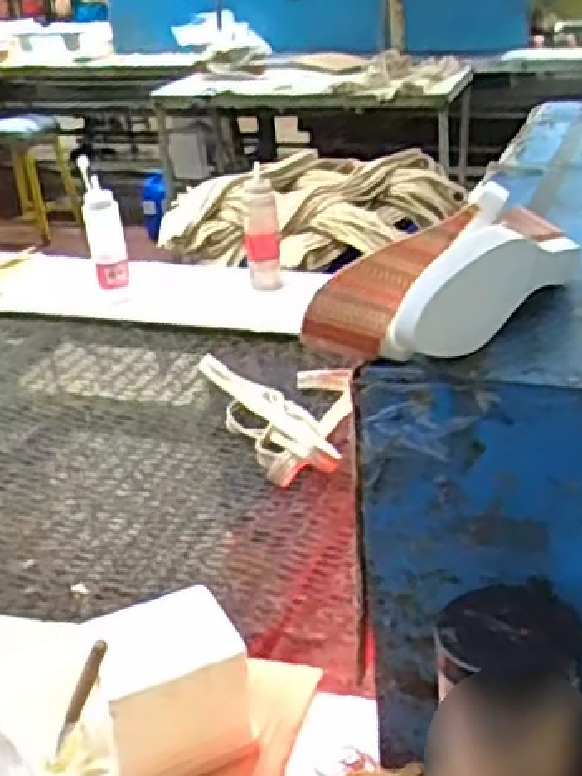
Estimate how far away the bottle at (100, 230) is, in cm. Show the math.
Edges: (84, 154), (113, 290)
Physical size across the line of sight ≈ 23.4 cm
Size in pixels = √((113 - 84)² + (290 - 154)²) = 139 px
Focal length ≈ 970 px
Depth = focal length · physical size / size in pixels = 970 · 23.4 / 139 = 163.3 cm
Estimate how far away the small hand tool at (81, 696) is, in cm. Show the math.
Edges: (103, 639), (57, 754)
Physical size across the line of sight ≈ 9.4 cm
Size in pixels = √((103 - 57)² + (754 - 639)²) = 124 px
Depth = focal length · physical size / size in pixels = 970 · 9.4 / 124 = 73.5 cm
